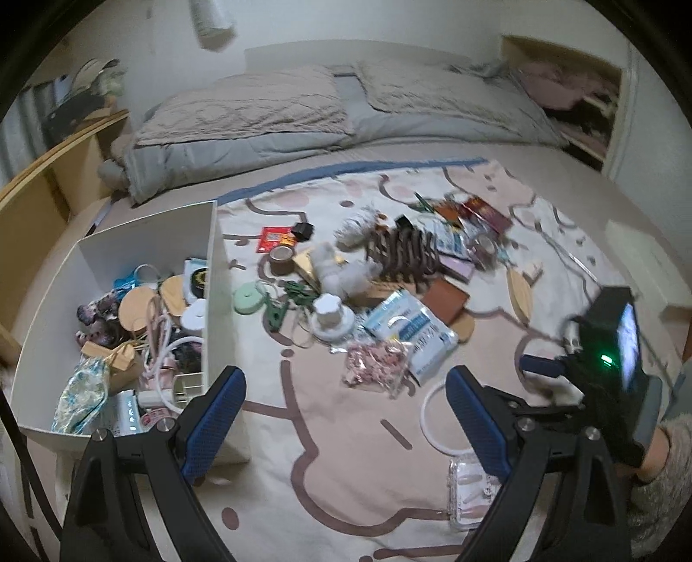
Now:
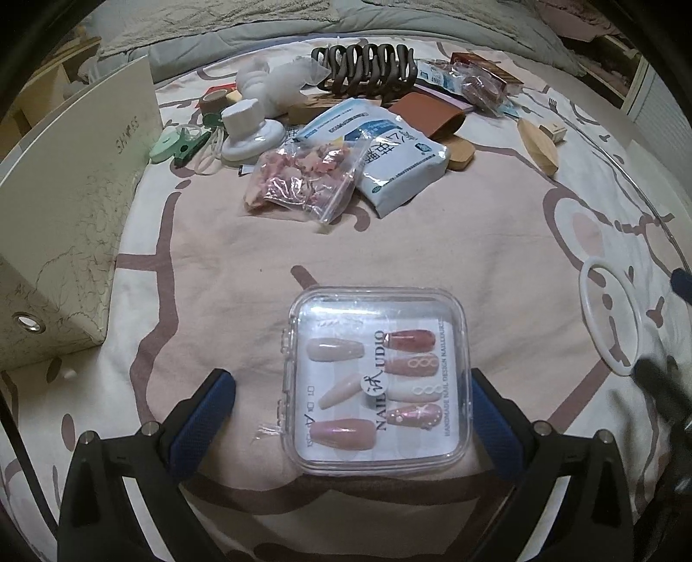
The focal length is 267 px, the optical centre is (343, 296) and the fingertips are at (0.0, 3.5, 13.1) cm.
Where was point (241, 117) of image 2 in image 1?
[332, 315]
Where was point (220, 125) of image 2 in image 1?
[307, 305]
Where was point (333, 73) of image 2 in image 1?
[382, 262]
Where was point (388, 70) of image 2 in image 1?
[420, 260]
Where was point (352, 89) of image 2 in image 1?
[394, 273]
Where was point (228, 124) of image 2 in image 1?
[320, 317]
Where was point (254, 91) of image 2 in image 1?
[331, 283]
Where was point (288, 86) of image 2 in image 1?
[358, 287]
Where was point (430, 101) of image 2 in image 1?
[447, 289]
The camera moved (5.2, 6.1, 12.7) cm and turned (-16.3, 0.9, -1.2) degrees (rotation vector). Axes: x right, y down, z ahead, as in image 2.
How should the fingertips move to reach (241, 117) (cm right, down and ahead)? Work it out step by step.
Same point in image 1: (332, 315)
Lens distortion: too large to triangulate
Estimated depth ≈ 13.8 cm
Right of the camera ≈ -6.7 cm
Down from the camera ≈ -11.9 cm
From the fingertips = (right, down, depth) - fingertips = (-6.7, -11.9, 13.8) - (0.0, 3.5, 13.1) = (-6.7, -15.4, 0.7) cm
Between the fingers? no
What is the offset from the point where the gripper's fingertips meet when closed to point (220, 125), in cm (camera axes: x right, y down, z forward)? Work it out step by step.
Same point in image 1: (307, 305)
Lens distortion: too large to triangulate
Estimated depth ≈ 16.5 cm
Right of the camera ≈ -9.9 cm
Down from the camera ≈ -13.8 cm
From the fingertips = (right, down, depth) - fingertips = (-9.9, -13.8, 16.5) - (0.0, 3.5, 13.1) = (-9.9, -17.3, 3.4) cm
Between the fingers? no
